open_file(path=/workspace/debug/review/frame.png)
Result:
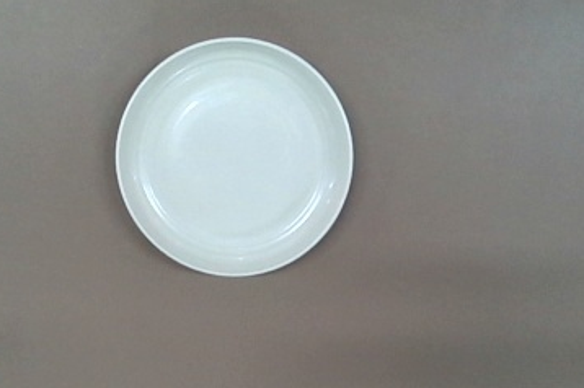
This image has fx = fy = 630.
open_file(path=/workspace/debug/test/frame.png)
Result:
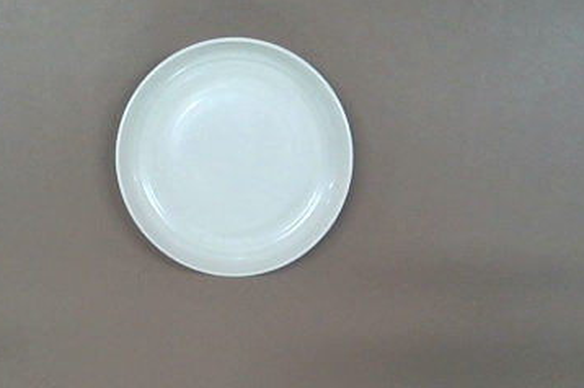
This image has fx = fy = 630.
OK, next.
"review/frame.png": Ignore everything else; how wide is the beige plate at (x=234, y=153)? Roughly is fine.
198 millimetres

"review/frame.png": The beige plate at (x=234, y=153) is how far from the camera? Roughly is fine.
546 millimetres

